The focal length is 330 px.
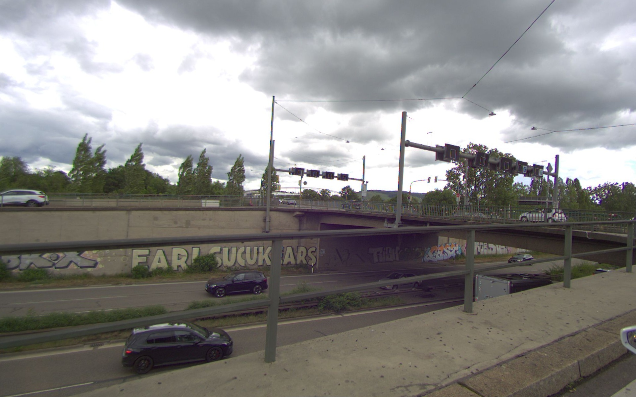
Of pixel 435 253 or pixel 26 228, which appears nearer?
pixel 26 228

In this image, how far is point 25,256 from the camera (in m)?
25.6

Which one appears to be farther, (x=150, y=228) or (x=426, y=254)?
(x=426, y=254)

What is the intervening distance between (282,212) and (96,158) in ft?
85.9

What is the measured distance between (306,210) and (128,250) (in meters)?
18.2

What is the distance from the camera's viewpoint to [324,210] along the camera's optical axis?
3619cm

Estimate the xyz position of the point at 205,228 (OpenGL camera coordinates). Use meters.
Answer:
(-11.41, -2.64, -32.40)

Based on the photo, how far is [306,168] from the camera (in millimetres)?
58367

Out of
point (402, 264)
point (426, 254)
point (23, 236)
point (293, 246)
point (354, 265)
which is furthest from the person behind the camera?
point (426, 254)

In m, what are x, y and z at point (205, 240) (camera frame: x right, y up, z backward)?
(-11.45, -3.79, -32.38)

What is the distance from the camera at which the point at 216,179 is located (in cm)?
5311

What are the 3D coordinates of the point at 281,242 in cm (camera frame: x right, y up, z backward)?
(-436, -446, -3654)

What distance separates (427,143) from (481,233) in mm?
8765

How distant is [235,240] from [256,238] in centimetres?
225

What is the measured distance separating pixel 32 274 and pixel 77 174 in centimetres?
1361

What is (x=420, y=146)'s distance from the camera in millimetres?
26661

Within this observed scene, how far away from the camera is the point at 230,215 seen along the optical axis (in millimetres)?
33651

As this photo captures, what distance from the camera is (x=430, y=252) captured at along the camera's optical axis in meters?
49.4

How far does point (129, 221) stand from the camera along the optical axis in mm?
29154

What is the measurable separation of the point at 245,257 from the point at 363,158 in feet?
121

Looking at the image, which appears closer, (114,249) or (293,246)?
(114,249)

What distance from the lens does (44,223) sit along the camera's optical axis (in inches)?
1030

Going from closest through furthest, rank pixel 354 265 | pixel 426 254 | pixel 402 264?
pixel 354 265 → pixel 402 264 → pixel 426 254
